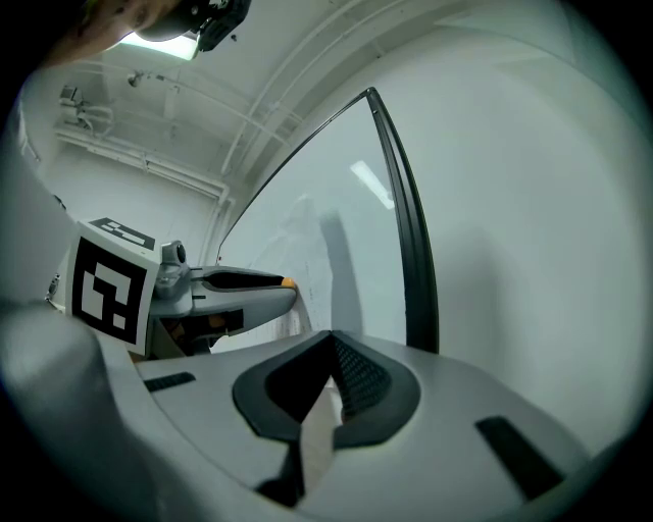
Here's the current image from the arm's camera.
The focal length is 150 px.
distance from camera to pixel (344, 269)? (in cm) 14.7 cm
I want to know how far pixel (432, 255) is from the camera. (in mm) 98 mm
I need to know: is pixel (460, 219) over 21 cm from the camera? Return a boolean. false
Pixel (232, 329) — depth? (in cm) 11.9 cm
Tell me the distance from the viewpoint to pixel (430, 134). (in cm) 11.3 cm
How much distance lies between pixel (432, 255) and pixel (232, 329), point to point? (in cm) 17.5 cm
